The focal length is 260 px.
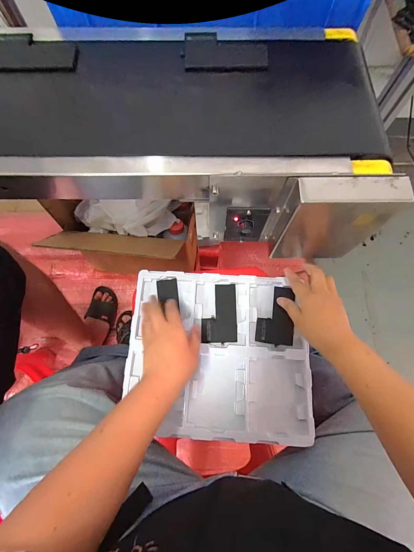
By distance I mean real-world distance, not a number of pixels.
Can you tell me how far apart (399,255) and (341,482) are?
3.247ft

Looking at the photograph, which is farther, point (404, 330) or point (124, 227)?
point (404, 330)

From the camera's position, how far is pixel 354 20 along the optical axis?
455mm

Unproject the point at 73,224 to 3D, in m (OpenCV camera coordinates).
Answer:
(-0.402, -0.155, 0.794)

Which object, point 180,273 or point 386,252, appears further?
point 386,252

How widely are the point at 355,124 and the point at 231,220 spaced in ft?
0.667

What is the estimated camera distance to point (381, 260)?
107.2 cm

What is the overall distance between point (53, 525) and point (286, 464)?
13.22 inches

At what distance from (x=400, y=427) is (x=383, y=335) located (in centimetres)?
85.1

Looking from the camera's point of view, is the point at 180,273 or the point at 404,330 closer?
the point at 180,273

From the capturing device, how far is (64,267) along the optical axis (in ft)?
3.250

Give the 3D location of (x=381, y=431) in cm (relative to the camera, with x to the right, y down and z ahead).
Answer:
(20.0, 17.8, 30.2)

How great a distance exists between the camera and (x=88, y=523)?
232 mm

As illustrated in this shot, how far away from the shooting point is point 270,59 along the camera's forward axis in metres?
0.340

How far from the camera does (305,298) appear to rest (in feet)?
1.284

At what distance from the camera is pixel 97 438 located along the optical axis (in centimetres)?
26.8

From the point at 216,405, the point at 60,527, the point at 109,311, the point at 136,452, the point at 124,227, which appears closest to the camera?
the point at 60,527

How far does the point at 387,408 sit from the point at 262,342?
0.669 ft

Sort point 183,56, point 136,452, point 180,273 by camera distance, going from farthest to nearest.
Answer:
point 180,273, point 183,56, point 136,452

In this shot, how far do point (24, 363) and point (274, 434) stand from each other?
0.777 m

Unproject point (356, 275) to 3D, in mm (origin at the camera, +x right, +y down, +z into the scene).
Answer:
(601, -2, 1063)

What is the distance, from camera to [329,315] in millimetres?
372

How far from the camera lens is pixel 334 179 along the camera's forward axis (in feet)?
0.965
